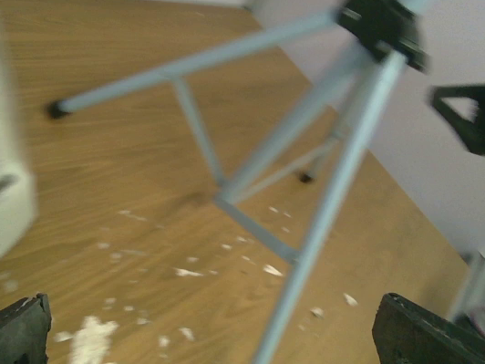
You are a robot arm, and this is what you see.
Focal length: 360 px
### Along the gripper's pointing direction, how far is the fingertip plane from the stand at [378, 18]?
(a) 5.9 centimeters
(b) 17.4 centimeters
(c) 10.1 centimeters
b

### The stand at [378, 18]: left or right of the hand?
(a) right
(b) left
a

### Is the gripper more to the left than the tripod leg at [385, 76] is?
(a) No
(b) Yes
b

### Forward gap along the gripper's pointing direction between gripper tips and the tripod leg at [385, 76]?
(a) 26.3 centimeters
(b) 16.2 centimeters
b

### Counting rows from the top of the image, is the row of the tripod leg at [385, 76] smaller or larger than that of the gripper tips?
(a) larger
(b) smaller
b

